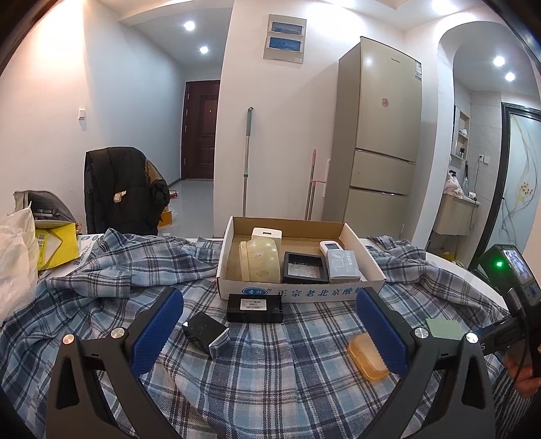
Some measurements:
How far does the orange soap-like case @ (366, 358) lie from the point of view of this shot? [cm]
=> 16.8 centimeters.
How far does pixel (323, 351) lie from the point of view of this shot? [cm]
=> 19.8 centimeters.
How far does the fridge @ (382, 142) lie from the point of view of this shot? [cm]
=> 110.4 centimeters.
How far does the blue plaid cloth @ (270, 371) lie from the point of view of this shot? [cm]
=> 17.2 centimeters.
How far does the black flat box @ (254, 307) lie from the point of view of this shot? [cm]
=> 23.4 centimeters.
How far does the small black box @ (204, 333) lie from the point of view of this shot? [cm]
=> 17.7 centimeters.
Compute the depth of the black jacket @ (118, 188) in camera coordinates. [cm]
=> 107.6 centimeters.
